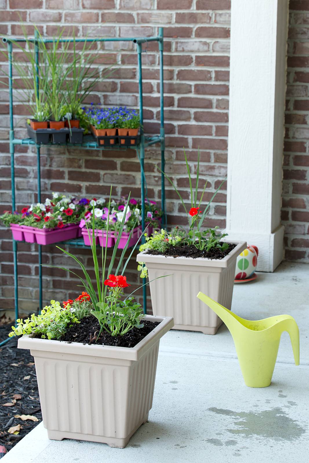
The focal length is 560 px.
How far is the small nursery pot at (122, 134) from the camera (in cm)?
311.5
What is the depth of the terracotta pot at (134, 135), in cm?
311.1
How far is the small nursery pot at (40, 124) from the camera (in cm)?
321.7
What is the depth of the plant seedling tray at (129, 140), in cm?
312.7
